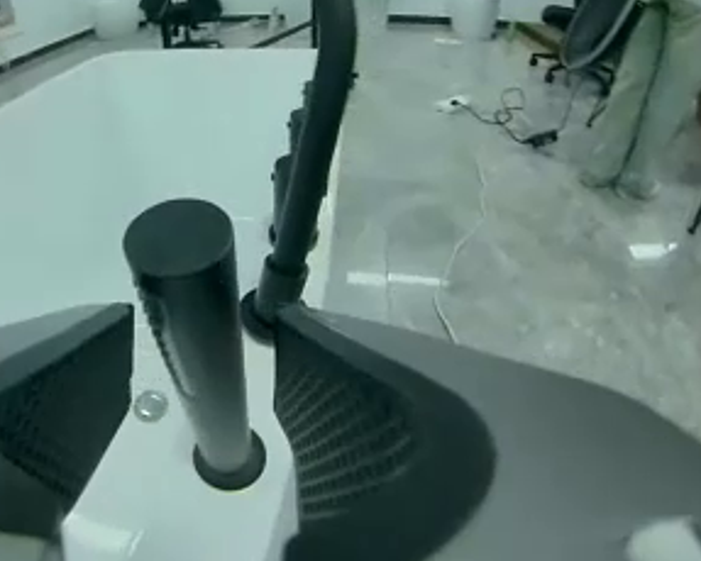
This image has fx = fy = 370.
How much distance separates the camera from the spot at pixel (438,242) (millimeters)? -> 1257 mm.
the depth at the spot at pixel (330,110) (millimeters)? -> 213 mm.
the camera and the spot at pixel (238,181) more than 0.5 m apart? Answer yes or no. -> Yes.
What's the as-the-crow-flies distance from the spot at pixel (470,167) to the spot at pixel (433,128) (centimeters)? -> 34.3 cm.
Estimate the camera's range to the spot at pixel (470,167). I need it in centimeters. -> 157.7 cm.
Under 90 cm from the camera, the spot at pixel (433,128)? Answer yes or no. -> No.
